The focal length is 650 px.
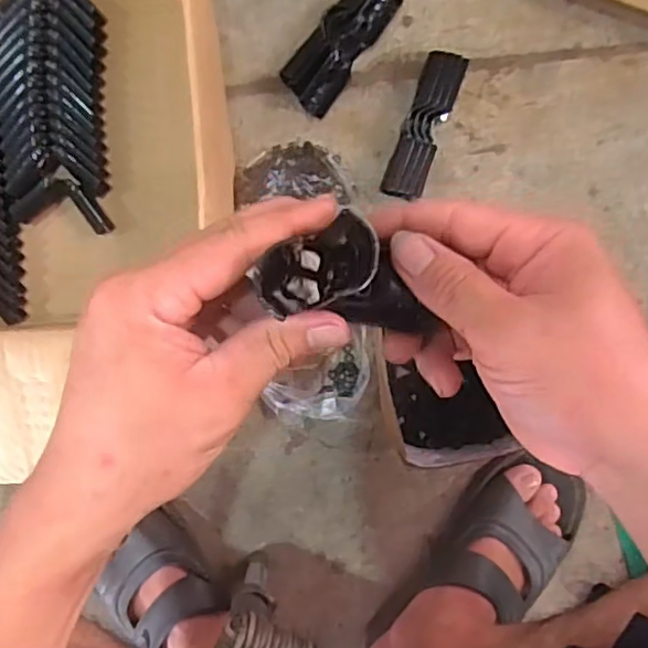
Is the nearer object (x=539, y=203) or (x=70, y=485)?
(x=70, y=485)

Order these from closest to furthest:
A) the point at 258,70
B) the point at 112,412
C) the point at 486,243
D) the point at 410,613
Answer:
the point at 112,412
the point at 486,243
the point at 410,613
the point at 258,70

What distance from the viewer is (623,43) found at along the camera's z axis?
25.82 inches

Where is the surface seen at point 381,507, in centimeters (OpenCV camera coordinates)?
(5.8, 18.7, 65.0)

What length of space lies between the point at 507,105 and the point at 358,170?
159mm

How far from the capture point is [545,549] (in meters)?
0.617

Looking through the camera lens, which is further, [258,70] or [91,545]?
[258,70]

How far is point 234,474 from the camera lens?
2.096 ft

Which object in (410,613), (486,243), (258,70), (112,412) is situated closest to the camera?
(112,412)

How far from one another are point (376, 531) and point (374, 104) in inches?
16.68

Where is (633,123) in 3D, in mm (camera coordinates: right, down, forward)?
(303, -196, 663)

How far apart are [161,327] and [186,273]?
0.023m

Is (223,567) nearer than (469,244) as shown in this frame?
No

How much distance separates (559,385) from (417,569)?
465mm

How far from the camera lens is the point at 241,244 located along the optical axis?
253 mm

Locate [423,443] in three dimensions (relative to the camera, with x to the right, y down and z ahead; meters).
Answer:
(0.095, 0.115, 0.621)

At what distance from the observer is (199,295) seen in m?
0.248

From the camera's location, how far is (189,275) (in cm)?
24.5

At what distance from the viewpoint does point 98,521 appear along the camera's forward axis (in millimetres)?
240

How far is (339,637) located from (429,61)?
0.573m

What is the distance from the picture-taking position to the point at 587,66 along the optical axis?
65.5cm

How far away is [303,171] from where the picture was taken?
611 millimetres

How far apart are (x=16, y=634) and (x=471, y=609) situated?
1.382 ft
